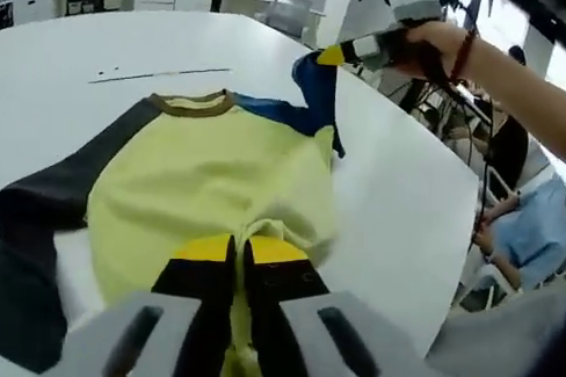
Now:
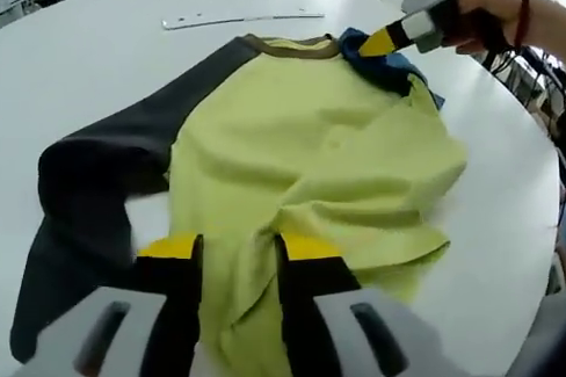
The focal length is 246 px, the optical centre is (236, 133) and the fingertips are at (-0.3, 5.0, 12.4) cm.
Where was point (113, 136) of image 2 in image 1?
[46, 186]
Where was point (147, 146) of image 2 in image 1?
[70, 196]
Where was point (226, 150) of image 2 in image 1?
[134, 199]
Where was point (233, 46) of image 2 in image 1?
[138, 108]
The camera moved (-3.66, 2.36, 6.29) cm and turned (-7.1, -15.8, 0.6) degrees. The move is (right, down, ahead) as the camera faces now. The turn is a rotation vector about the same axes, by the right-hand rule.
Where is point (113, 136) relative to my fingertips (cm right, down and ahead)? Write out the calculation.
In image 1: (46, 186)
Lens distortion: too large to triangulate
Depth ≈ 14.9 cm
Right of the camera ≈ -8.2 cm
Down from the camera ≈ 0.2 cm
Offset = (right, down, depth) - fingertips = (-8.2, 0.2, 14.9) - (-0.3, 5.0, 12.4) = (-7.9, -4.8, 2.5) cm
Would closing now pinch that exact spot? no
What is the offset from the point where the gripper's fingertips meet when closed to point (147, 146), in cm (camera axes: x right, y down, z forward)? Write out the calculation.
In image 1: (70, 196)
Lens distortion: too large to triangulate
Depth ≈ 15.5 cm
Right of the camera ≈ -5.9 cm
Down from the camera ≈ 0.9 cm
Offset = (right, down, depth) - fingertips = (-5.9, 0.9, 15.5) - (-0.3, 5.0, 12.4) = (-5.6, -4.1, 3.1) cm
Would closing now pinch that exact spot? no
